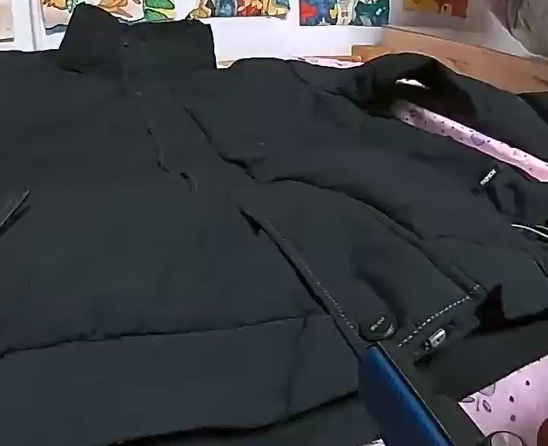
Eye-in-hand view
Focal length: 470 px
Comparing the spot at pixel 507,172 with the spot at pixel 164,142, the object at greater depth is the spot at pixel 164,142.
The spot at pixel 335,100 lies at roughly 59.1 centimeters from the camera.
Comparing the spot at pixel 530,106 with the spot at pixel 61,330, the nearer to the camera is the spot at pixel 61,330.
